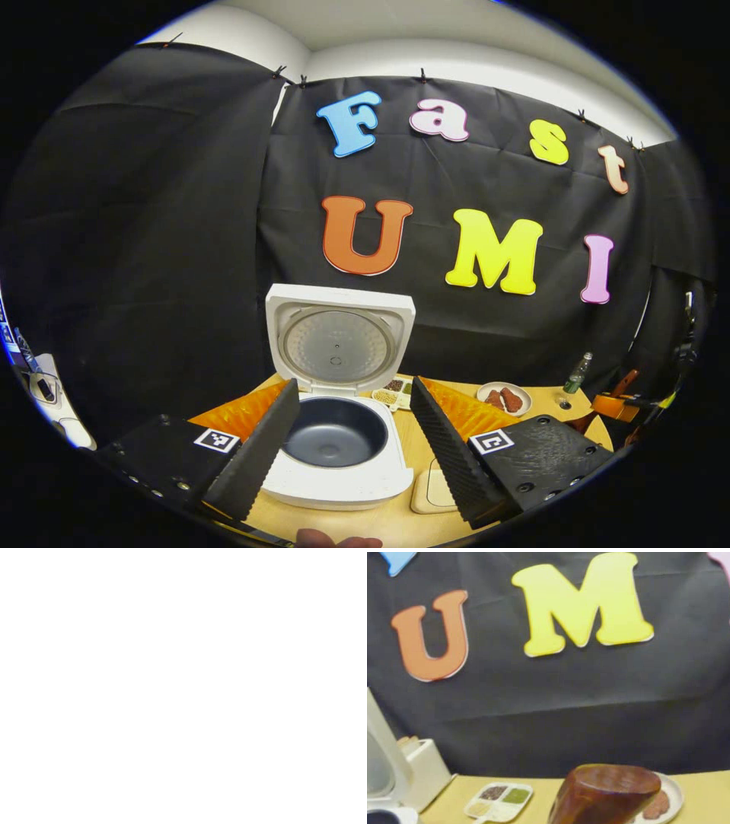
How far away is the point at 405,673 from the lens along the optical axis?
83.8 cm

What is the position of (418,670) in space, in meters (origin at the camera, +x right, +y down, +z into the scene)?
(-0.429, -0.079, 0.830)

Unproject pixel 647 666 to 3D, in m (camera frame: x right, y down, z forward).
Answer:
(0.256, -0.068, 0.672)

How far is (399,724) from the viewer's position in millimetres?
870

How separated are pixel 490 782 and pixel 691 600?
80.4cm

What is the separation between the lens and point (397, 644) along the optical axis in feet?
2.67

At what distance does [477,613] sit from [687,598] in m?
0.59

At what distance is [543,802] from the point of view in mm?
596

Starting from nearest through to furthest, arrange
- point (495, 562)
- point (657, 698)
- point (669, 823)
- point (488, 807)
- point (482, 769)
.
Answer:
point (669, 823)
point (488, 807)
point (657, 698)
point (495, 562)
point (482, 769)

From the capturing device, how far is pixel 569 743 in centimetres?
75.6

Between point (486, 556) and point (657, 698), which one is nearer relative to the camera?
point (657, 698)

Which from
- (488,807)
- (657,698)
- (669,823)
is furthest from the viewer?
(657,698)

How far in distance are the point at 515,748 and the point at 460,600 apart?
1.817 feet

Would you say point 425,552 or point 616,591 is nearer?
point 616,591

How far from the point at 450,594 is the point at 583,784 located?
0.86m

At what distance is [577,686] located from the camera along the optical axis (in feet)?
2.41

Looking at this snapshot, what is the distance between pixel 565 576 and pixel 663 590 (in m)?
0.27

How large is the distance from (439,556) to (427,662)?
41.6cm

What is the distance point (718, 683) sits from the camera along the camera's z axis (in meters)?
0.62

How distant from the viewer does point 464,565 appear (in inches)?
29.66

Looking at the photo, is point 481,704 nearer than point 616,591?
No

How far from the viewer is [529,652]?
29.85 inches

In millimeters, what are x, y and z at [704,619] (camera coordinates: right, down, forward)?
(400, -218, 608)
